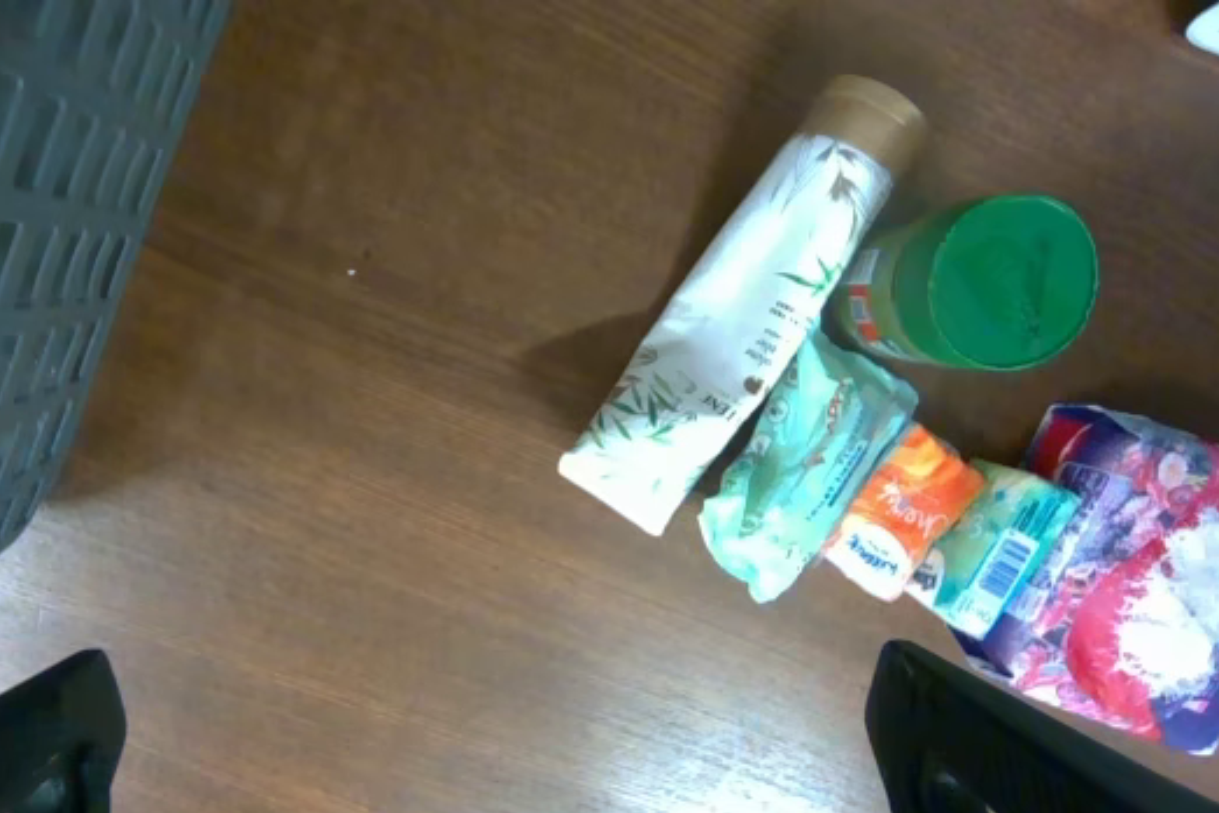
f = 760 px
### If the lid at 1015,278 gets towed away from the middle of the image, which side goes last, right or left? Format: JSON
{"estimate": "left"}

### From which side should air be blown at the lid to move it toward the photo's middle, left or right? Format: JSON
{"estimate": "right"}

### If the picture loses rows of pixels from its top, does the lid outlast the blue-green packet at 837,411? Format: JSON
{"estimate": "no"}

